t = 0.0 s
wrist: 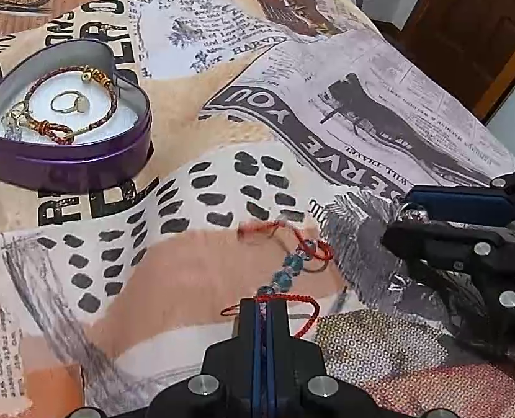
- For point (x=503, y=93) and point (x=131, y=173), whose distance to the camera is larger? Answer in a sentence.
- That's point (x=503, y=93).
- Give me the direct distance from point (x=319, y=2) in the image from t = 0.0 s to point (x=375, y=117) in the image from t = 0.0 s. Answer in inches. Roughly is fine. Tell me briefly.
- Around 14 in.
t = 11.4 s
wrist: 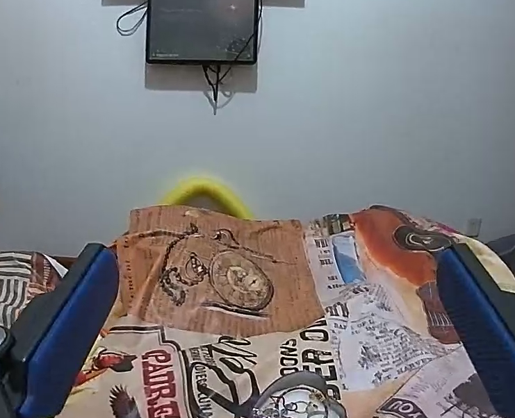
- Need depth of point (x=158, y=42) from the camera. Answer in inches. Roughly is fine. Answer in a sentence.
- It's 54 in away.
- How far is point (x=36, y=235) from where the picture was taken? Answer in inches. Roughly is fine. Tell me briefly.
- Depth: 65 in.
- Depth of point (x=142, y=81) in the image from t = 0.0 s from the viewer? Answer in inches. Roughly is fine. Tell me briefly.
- Approximately 10 in.
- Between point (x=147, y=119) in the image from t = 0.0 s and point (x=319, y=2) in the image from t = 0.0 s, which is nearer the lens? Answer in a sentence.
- Point (x=147, y=119) in the image from t = 0.0 s sits closer.
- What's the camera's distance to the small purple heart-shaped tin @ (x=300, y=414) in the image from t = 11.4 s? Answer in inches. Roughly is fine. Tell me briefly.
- 17 in or so.
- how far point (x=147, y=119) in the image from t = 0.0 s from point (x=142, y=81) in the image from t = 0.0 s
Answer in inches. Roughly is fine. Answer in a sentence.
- The distance is about 3 in.
